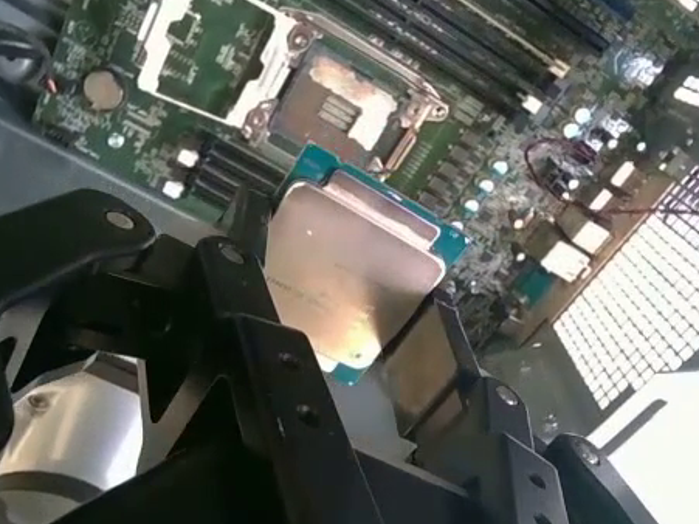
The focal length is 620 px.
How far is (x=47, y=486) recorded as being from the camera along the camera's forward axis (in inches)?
14.03

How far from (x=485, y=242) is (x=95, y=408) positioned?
10.66 inches

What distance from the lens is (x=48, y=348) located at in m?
0.09

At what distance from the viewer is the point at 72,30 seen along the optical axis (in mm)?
312

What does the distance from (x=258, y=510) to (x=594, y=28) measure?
319 millimetres

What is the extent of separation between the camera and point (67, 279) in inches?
3.43

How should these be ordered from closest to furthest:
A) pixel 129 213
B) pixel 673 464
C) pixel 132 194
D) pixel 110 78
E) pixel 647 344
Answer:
pixel 129 213 < pixel 647 344 < pixel 110 78 < pixel 132 194 < pixel 673 464

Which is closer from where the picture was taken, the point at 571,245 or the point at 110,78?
the point at 110,78

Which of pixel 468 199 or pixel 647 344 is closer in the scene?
pixel 647 344

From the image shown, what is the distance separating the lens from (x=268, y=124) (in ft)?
1.09

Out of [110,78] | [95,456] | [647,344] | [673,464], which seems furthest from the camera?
[673,464]

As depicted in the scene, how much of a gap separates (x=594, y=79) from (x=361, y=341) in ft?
0.81

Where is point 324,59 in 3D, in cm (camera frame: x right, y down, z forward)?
(-1.3, -10.4, 31.9)

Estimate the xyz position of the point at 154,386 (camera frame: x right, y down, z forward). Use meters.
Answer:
(-0.032, 0.021, 0.100)

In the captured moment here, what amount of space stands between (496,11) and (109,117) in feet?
0.69

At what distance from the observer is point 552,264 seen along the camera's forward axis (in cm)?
34.6

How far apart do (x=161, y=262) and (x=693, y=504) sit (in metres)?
0.56

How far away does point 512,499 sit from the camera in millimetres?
83

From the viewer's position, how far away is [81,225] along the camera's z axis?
0.316ft

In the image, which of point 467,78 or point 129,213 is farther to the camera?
point 467,78

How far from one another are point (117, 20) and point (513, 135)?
21.7 cm

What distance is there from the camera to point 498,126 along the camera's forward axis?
13.37 inches

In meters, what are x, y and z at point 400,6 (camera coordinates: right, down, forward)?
(0.025, -0.126, 0.310)
